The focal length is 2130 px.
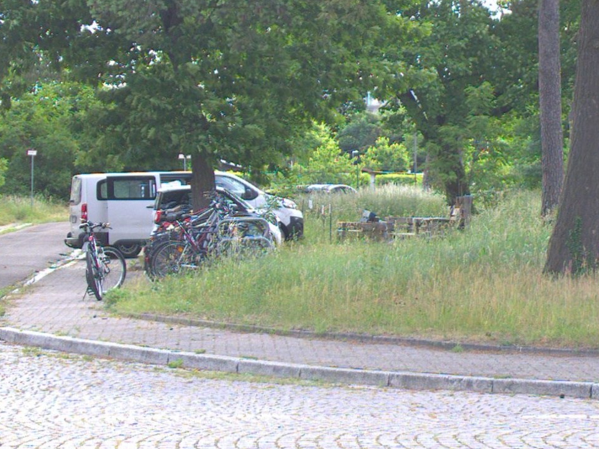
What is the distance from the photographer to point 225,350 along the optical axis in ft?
63.2

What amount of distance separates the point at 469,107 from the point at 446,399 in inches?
1778

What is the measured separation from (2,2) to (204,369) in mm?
20851

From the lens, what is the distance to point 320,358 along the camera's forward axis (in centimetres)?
1857

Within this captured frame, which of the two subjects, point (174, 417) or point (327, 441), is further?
point (174, 417)

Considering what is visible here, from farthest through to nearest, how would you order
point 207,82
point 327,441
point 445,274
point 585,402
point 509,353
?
point 207,82 > point 445,274 > point 509,353 > point 585,402 > point 327,441

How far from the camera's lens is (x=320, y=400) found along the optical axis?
600 inches

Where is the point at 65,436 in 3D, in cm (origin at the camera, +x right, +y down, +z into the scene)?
(-140, 126, 1277)

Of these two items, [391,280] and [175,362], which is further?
[391,280]

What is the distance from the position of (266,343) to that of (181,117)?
18.4 m

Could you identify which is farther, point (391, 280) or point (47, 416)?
point (391, 280)

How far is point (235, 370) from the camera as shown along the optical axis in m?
18.3

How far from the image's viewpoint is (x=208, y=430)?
42.8ft

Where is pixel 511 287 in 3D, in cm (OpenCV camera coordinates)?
(230, 67, 2302)

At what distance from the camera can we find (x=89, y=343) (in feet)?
66.5

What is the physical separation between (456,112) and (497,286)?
37.8 meters

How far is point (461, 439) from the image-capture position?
12566 mm

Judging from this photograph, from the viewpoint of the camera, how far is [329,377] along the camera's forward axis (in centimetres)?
1751

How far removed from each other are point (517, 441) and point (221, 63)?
24784 mm

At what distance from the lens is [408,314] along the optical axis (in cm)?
2035

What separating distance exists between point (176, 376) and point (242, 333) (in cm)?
355

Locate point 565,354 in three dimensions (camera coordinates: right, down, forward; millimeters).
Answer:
(2244, 1088, 17948)

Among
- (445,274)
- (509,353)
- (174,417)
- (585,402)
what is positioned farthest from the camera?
(445,274)
